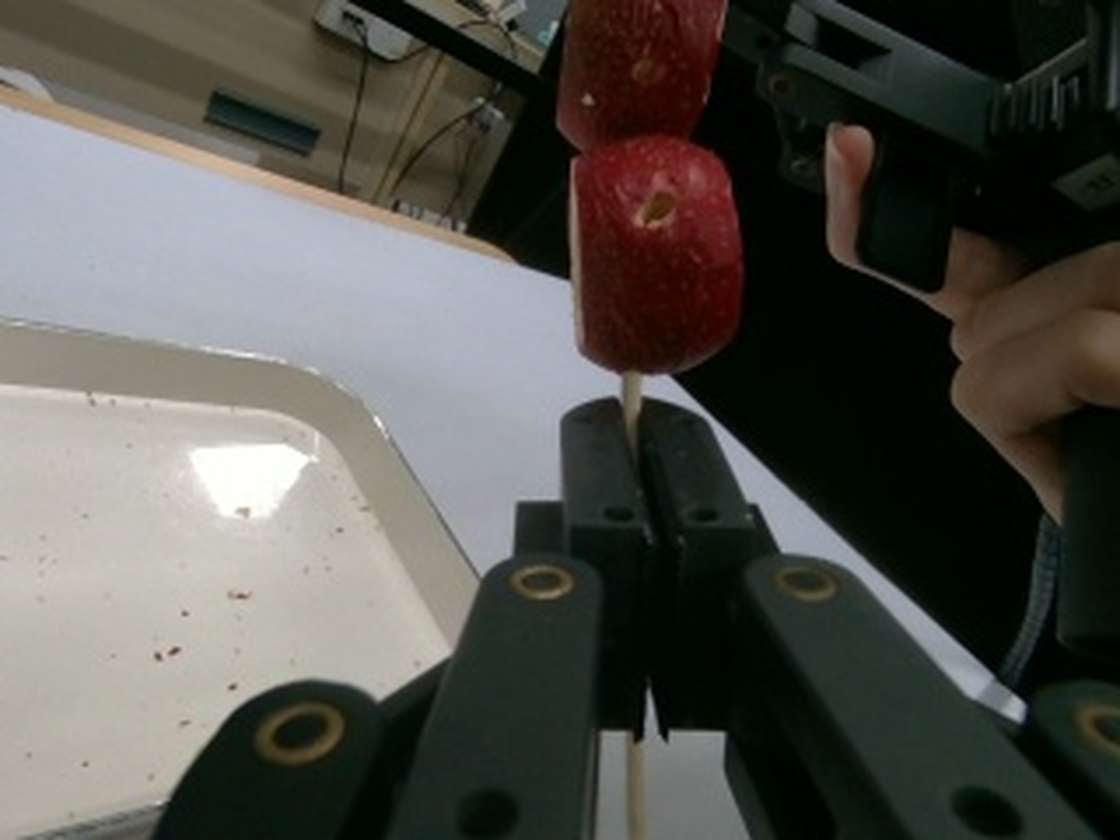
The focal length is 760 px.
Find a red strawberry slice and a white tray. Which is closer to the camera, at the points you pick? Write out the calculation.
Red strawberry slice: pixel (656, 225), depth ≈ 8.7 cm
White tray: pixel (131, 537), depth ≈ 19.0 cm
Depths: 8.7 < 19.0
Closer to the camera: red strawberry slice
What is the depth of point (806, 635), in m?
0.062
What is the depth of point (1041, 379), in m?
0.135
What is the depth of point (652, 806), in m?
0.211
